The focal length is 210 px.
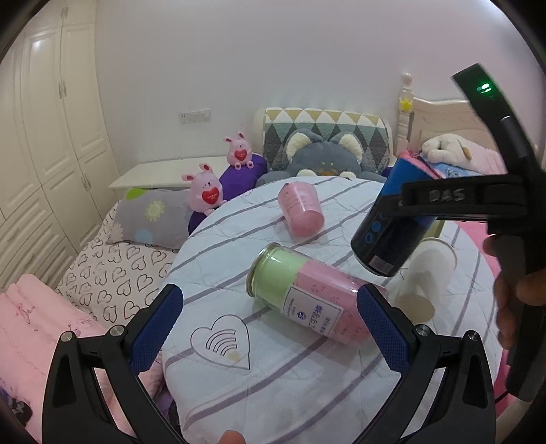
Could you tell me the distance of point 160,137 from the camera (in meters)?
1.282

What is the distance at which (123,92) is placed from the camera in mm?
1056

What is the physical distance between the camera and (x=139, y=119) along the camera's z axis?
119.6 centimetres

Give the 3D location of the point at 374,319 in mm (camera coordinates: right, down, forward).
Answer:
(51, 46, 85)

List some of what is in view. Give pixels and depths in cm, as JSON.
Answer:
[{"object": "round table", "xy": [273, 369], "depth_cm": 16.5}, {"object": "pink cup", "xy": [300, 212], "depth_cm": 29.0}]

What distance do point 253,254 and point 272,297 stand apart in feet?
0.343

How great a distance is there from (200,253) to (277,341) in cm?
16.8

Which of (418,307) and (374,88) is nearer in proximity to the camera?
(418,307)

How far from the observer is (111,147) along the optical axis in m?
1.374

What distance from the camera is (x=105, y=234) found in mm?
1002

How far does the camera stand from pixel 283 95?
3.302ft

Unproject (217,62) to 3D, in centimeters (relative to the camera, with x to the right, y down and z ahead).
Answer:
(-29.1, -93.1, 91.7)

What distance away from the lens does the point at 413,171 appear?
14.8 centimetres

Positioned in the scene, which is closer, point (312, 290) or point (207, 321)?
point (312, 290)

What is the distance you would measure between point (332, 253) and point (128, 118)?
1.707 m

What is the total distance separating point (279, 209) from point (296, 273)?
20.2 cm

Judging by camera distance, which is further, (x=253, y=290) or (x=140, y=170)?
(x=140, y=170)

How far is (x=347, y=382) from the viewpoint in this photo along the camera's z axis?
14.6 cm
